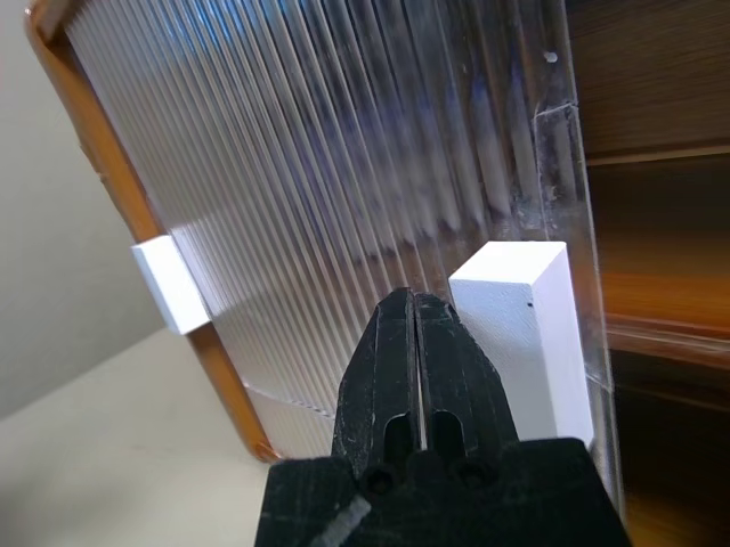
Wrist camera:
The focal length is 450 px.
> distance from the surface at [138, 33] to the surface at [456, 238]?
The real-world distance between the surface at [138, 33] and the surface at [456, 238] is approximately 15.7 centimeters.
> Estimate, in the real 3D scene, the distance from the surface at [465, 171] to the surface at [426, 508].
Measured in 3D, the distance from the surface at [465, 171] to the surface at [426, 508] is 8.5 centimeters.
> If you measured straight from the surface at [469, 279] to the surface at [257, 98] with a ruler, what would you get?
Straight-line distance, the surface at [469, 279] to the surface at [257, 98]: 10.2 centimeters.
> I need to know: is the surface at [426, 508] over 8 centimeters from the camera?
No.
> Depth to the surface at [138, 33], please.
Measured from the camera, the surface at [138, 33] is 18.1 centimeters away.
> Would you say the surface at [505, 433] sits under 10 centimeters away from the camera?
Yes.
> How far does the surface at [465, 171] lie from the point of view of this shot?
The distance between the lens and the surface at [465, 171] is 11.7 centimeters.
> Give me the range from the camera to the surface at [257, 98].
In this image, the depth of the surface at [257, 98] is roughly 15.3 centimeters.
